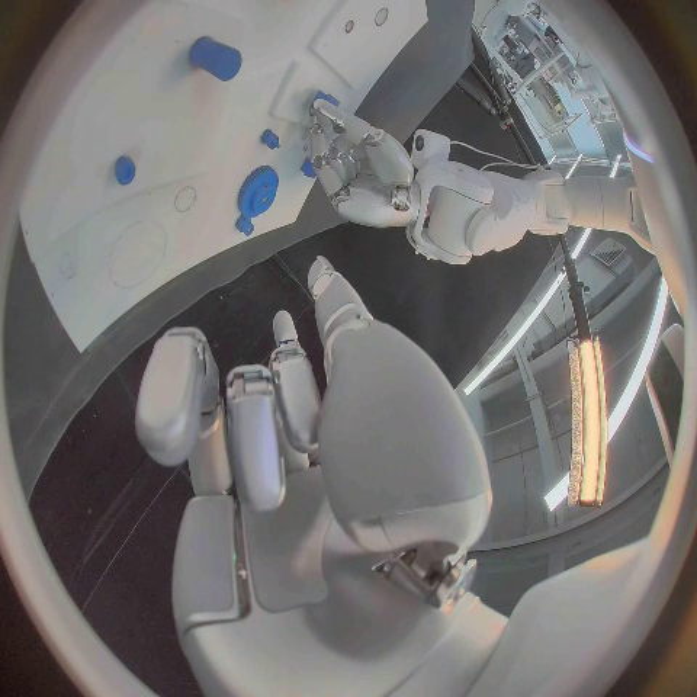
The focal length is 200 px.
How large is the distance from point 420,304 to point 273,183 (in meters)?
0.975

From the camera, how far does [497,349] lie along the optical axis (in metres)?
1.911

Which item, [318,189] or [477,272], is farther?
[477,272]

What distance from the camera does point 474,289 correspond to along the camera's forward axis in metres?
0.955

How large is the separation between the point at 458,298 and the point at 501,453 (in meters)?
2.338

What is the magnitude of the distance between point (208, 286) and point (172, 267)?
10.4 cm

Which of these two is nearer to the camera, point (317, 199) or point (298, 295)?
point (317, 199)

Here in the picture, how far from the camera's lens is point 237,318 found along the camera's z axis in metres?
0.752

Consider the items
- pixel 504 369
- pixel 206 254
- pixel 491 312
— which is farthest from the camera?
pixel 504 369

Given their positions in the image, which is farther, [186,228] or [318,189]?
[318,189]

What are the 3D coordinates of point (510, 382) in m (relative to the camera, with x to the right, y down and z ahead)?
(2.310, 0.370, 2.069)

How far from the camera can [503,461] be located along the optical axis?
2007 mm

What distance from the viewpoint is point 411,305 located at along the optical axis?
40.91 inches

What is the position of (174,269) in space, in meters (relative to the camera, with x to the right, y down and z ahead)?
(-0.199, -0.076, 0.176)

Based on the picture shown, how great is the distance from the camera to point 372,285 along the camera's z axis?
3.376 ft

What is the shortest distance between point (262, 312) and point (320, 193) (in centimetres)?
55.7

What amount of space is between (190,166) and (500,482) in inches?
131.18

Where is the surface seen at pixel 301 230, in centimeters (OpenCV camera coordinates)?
(-10.0, -23.7, 44.6)

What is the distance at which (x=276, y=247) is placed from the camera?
402 millimetres

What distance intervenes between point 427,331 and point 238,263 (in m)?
1.029

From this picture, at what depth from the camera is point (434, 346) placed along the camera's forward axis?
3.592 ft

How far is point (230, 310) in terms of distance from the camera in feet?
2.409

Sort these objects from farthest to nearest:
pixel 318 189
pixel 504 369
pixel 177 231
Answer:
1. pixel 504 369
2. pixel 318 189
3. pixel 177 231
